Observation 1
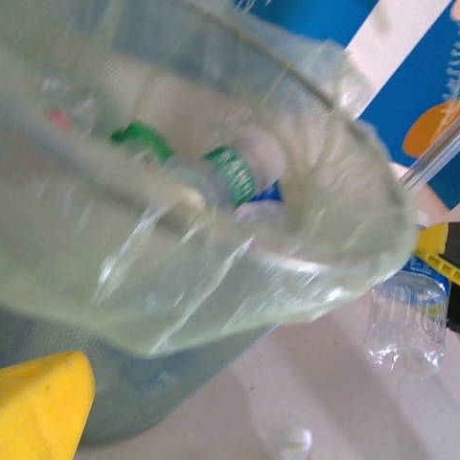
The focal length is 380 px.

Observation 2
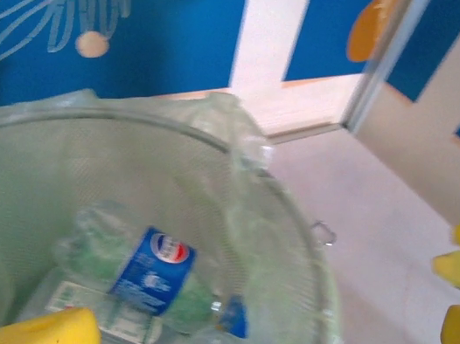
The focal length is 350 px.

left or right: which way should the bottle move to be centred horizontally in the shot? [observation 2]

right

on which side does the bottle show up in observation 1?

right

